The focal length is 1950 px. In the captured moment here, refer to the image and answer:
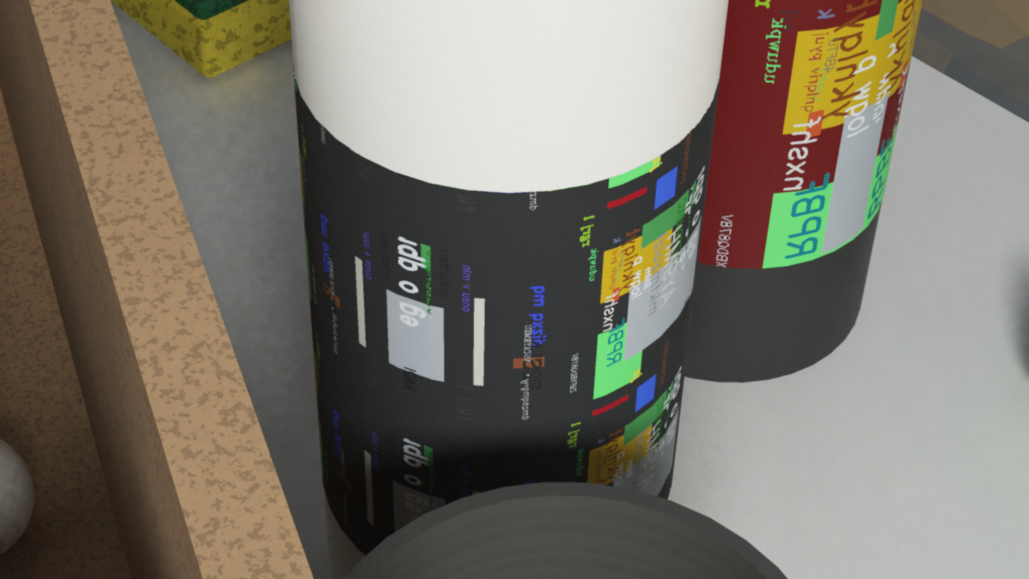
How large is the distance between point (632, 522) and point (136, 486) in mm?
86

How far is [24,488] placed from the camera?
43.8 centimetres

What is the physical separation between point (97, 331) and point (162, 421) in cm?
9.7

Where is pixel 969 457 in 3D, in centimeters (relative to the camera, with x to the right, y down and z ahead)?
(11.2, 4.1, 48.1)

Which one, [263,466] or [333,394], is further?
[333,394]

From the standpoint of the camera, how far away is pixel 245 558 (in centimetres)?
23.9

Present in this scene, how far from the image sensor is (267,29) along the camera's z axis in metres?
0.587

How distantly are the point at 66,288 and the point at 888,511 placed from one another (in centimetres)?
20.0

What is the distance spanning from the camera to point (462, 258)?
1.087 feet

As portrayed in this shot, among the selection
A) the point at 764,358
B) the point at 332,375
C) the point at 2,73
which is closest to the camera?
the point at 332,375

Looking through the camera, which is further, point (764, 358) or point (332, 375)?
point (764, 358)

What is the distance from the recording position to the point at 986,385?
49.9 centimetres

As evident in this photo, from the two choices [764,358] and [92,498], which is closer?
[92,498]

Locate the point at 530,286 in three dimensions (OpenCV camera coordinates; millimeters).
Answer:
(3, 0, 336)

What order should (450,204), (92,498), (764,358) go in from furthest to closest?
(764,358) > (92,498) > (450,204)

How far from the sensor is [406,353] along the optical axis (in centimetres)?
35.2

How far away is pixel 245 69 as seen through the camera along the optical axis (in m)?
0.588

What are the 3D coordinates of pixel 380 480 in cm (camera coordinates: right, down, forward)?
(-2.6, 3.7, 38.2)

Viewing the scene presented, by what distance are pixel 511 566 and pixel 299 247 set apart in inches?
8.18

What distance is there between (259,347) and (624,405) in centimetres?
16.1

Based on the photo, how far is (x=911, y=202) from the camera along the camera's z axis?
55.0 cm

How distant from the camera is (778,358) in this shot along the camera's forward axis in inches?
19.45

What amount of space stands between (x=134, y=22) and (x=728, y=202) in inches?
9.14
